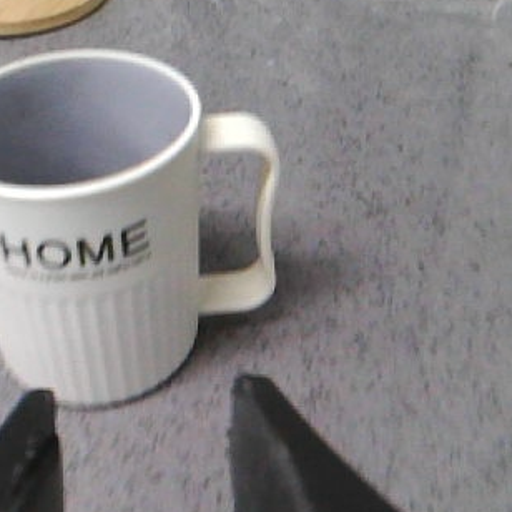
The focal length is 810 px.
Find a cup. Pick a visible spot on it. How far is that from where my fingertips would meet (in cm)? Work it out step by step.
Where the fingertips would meet: pixel (156, 445), depth ≈ 11.7 cm
Cup: pixel (80, 225), depth ≈ 21.7 cm
Ahead = object depth - fingertip depth = 21.7 - 11.7 = 10.0 cm
Right of the fingertips ≈ -2.0 cm
Down from the fingertips ≈ -3.1 cm
Distance = sqrt(ahead^2 + right^2 + down^2) = sqrt(10.0^2 + (-2.0)^2 + (-3.1)^2) = 10.7 cm
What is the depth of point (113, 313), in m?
0.245
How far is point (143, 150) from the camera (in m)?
0.275
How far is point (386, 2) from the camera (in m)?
0.491
